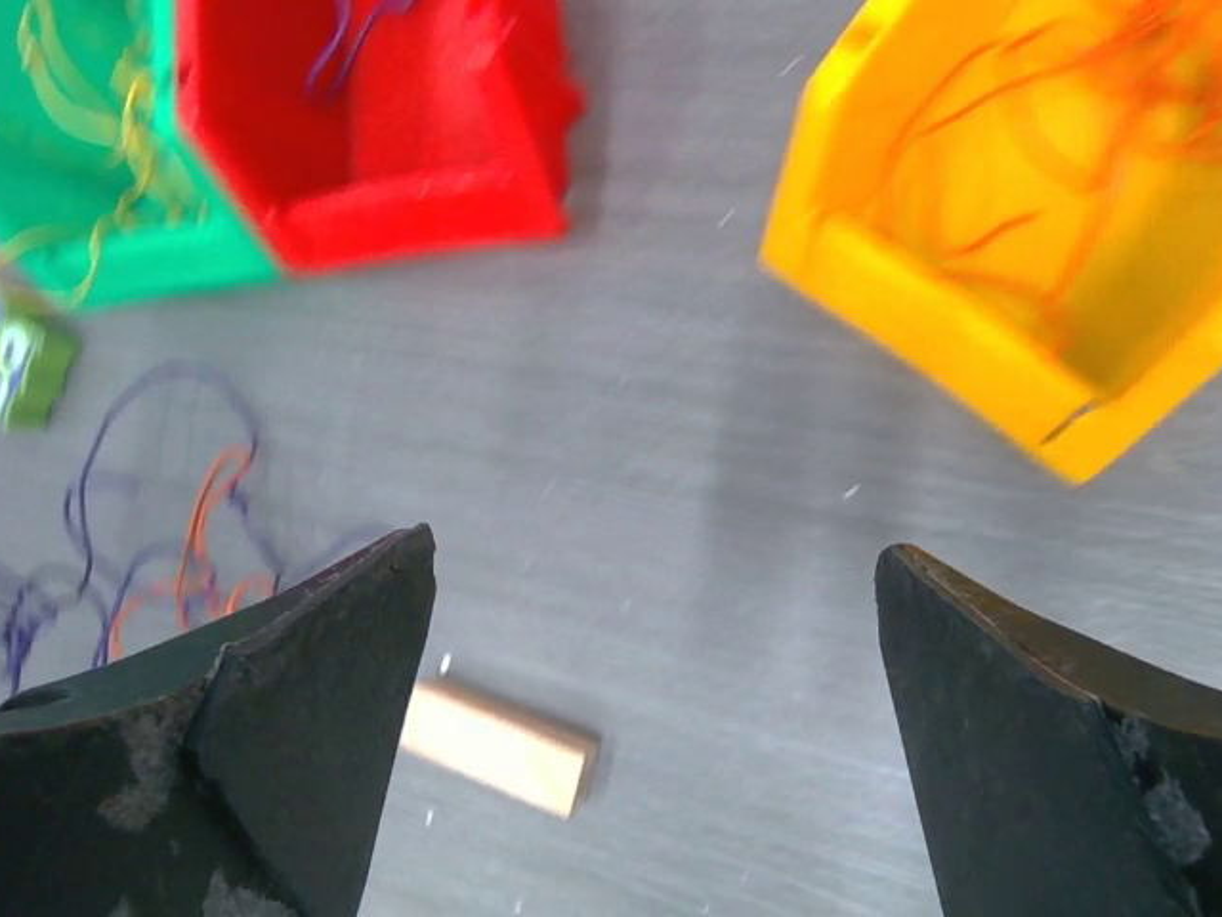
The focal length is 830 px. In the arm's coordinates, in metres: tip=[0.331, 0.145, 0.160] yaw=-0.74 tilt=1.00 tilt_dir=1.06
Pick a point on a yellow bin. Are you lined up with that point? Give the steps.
Yellow bin: at (1081, 176)
Where the gripper would land if lowered vertically: (795, 541)
Error right in the picture ≈ 0.093 m
Error up in the picture ≈ 0.116 m
Picture right, in the arm's axes = (cos(yaw), sin(yaw)) = (cos(-0.74), sin(-0.74)) = (0.738, -0.674)
Picture up, in the arm's axes = (-sin(yaw), cos(yaw)) = (0.674, 0.738)
Move = error right · picture right + error up · picture up = 0.093 · (0.738, -0.674) + 0.116 · (0.674, 0.738) = (0.147, 0.023) m
New position = tip + move = (0.331, 0.145) + (0.147, 0.023) = (0.478, 0.168) m
Distance to move = √(0.147² + 0.023²) = 0.149 m
Lined up (within 0.02 m)? 0.149 ≥ 0.02, so no
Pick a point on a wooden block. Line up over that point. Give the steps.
Wooden block: at (474, 734)
Where the gripper would land if lowered vertically: (795, 541)
Error right in the picture ≈ -0.119 m
Error up in the picture ≈ -0.074 m
Picture right, in the arm's axes = (cos(yaw), sin(yaw)) = (cos(-0.74), sin(-0.74)) = (0.738, -0.674)
Picture up, in the arm's axes = (-sin(yaw), cos(yaw)) = (0.674, 0.738)
Move = error right · picture right + error up · picture up = -0.119 · (0.738, -0.674) + (-0.074) · (0.674, 0.738) = (-0.138, 0.026) m
New position = tip + move = (0.331, 0.145) + (-0.138, 0.026) = (0.193, 0.171) m
Distance to move = √((-0.138)² + 0.026²) = 0.140 m
Lined up before moving (within 0.02 m)? 0.140 ≥ 0.02, so no
